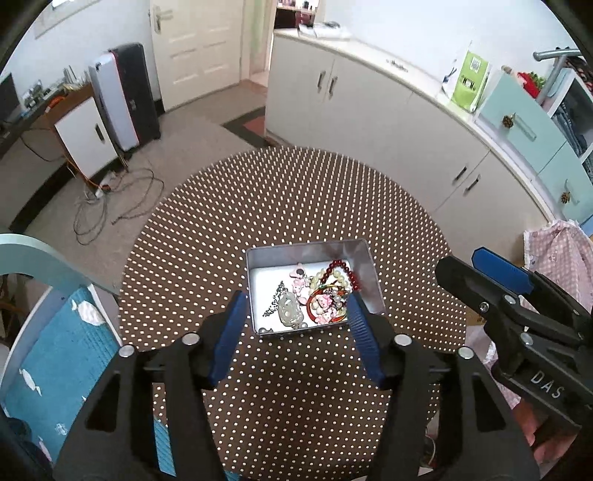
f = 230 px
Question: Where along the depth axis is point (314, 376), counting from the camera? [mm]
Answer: 242 mm.

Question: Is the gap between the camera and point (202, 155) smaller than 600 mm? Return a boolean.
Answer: False

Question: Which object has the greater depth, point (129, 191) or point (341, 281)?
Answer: Point (129, 191).

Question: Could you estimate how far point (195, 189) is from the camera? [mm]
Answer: 343 mm.

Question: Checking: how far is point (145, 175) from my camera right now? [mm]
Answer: 1158 mm.

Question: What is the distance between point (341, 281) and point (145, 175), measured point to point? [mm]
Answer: 1394 mm.

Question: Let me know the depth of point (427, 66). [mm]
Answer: 828 mm.

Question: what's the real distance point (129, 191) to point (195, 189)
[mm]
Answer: 1142 mm.

